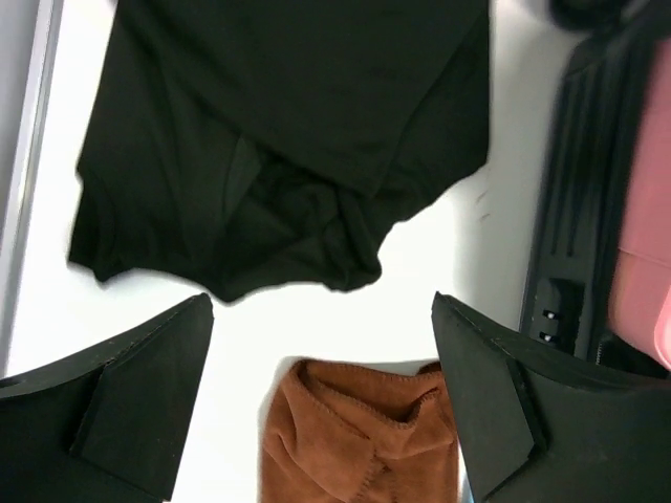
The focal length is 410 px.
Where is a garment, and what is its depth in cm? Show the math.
Pixel: (283, 136)
Endpoints: (82, 151), (486, 151)
Size in the image = 486 − 82 = 404 px
True size ≈ 31.6 cm
Depth = focal length × true size / size in the image = 410 × 31.6 / 404 = 32.1 cm
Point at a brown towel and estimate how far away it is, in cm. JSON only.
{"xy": [362, 440], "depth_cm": 30.2}
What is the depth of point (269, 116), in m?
0.288
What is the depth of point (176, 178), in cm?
29.1
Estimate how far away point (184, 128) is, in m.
0.288
